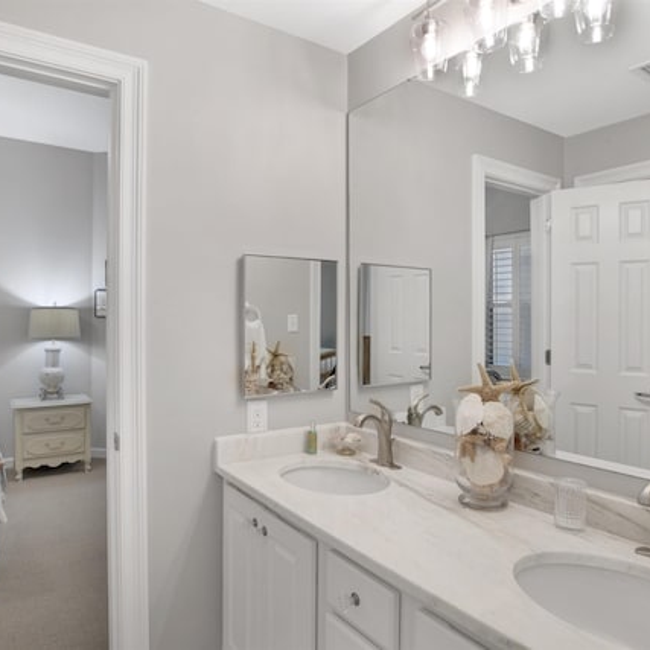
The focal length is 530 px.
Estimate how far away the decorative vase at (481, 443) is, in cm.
142.4
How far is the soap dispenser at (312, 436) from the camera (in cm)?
203.3
